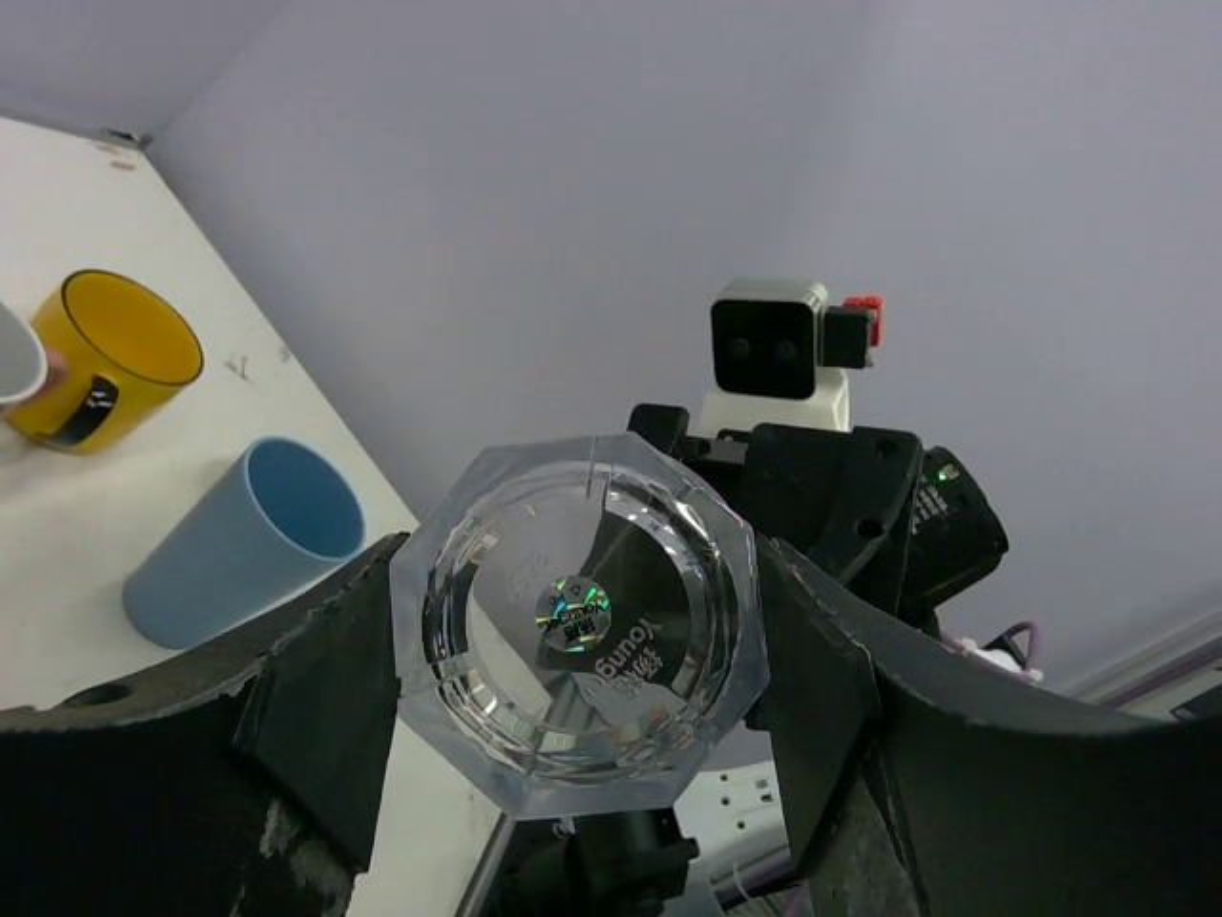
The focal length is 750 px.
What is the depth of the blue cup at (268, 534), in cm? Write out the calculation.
Physical span ≈ 14.4 cm
Edge pixels: (159, 644), (335, 468)
Span in pixels = √((335 − 159)² + (644 − 468)²) = 249 px
Distance = focal length × physical span ÷ span in pixels = 750 × 14.4 ÷ 249 = 43.4 cm
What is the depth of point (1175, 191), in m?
0.635
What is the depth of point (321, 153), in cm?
76.2
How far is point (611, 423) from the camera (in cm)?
76.8
